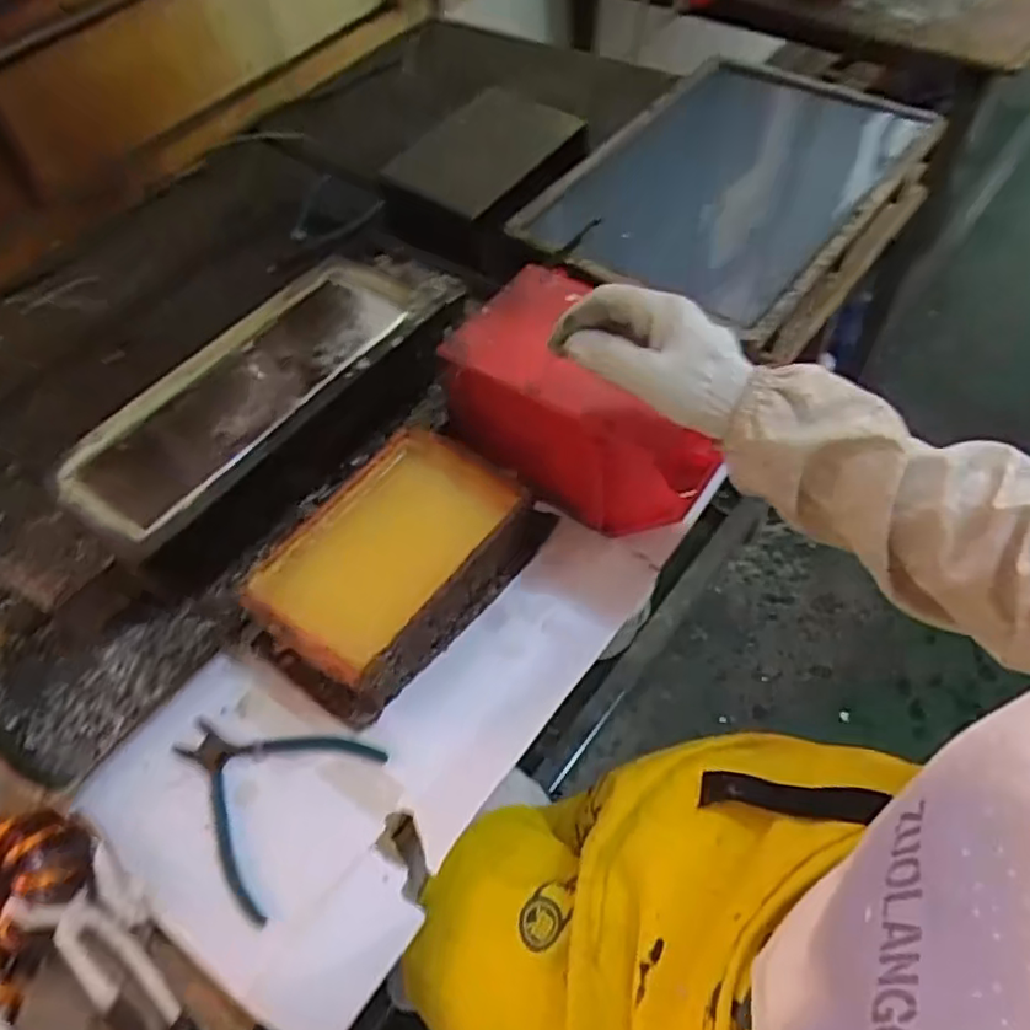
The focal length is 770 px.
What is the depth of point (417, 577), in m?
0.565
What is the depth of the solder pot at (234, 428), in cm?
70.3
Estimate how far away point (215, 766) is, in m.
0.542
